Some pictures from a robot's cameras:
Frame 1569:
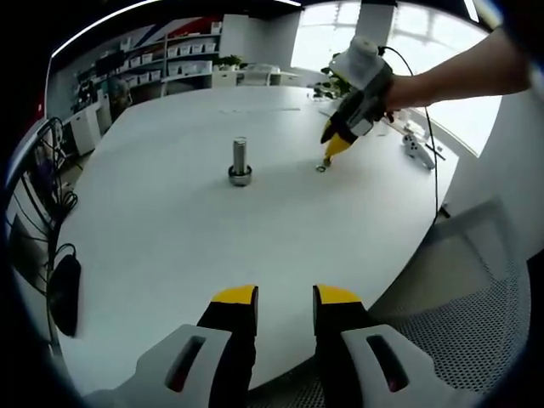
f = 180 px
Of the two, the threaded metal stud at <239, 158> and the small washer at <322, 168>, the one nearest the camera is the threaded metal stud.
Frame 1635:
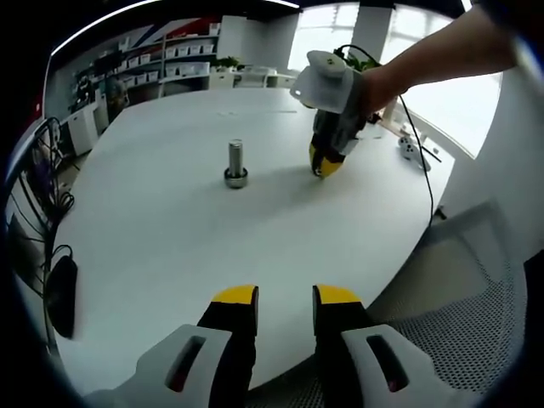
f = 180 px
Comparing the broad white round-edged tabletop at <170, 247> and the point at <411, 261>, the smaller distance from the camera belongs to the broad white round-edged tabletop at <170, 247>.
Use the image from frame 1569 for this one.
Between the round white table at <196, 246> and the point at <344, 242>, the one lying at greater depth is the point at <344, 242>.
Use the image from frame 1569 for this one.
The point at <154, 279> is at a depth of 14.2 centimetres.
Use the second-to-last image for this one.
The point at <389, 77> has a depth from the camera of 16.8 centimetres.
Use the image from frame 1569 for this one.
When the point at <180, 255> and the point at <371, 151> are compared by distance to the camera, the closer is the point at <180, 255>.
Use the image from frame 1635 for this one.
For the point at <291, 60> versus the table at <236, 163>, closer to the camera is the table at <236, 163>.
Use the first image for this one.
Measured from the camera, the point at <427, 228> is 25.5 centimetres away.
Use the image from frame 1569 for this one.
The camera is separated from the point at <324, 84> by 76.8 centimetres.
